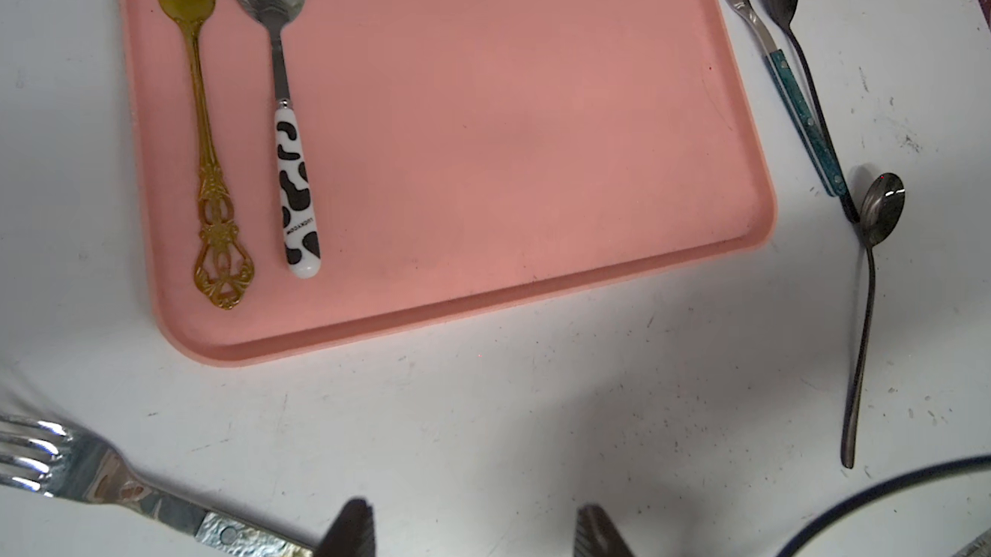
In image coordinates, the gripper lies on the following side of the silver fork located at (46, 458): right.
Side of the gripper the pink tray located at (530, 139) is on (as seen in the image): right
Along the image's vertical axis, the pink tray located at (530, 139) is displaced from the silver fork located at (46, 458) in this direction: up.
